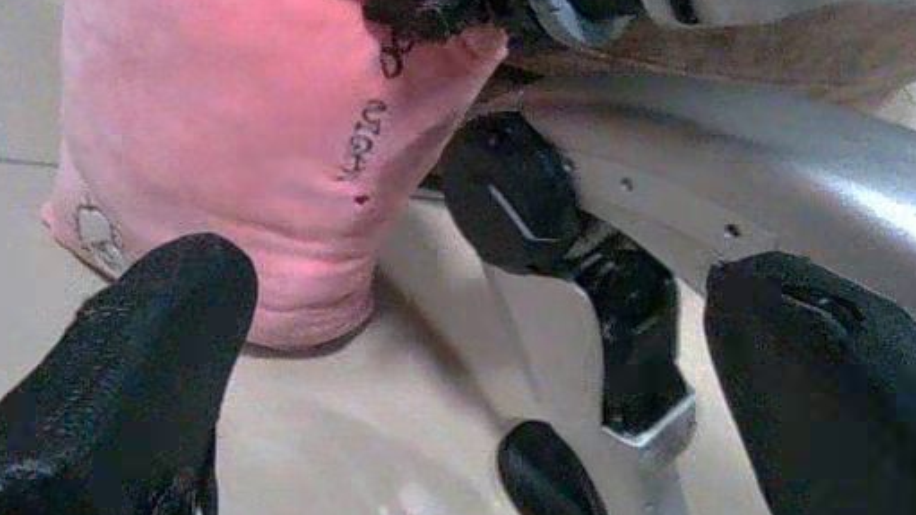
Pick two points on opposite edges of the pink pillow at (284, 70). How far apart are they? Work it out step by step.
Physical size ~ 25.3 cm
Edge pixels: (63, 53), (481, 86)
Apparent size = sqrt((481 - 63)**2 + (86 - 53)**2) = 419 px
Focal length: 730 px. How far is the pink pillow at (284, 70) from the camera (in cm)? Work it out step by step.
Distance from the camera = focal length * physical size / apparent size = 730 * 25.3 / 419 = 44.1 cm
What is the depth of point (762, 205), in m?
0.263
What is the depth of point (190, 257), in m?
0.087
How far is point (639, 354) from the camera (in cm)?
39.9
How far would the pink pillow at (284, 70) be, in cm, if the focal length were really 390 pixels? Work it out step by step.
Distance from the camera = focal length * physical size / apparent size = 390 * 25.3 / 419 = 23.5 cm
